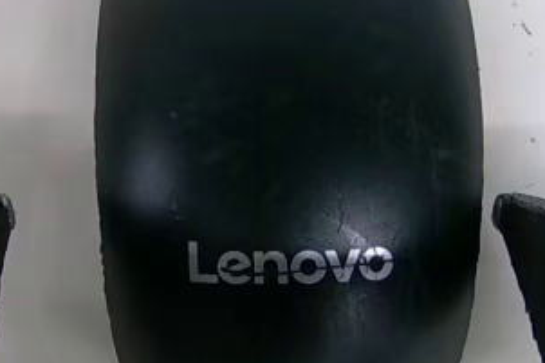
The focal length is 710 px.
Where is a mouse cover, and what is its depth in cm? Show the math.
Pixel: (287, 98)
Opposite edges: (94, 134), (480, 134)
Apparent span = 480 - 94 = 386 px
Physical span ≈ 5.4 cm
Depth = focal length × physical span / apparent span = 710 × 5.4 / 386 = 9.9 cm
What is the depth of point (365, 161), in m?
0.090
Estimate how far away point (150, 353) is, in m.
0.095
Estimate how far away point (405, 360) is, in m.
0.091
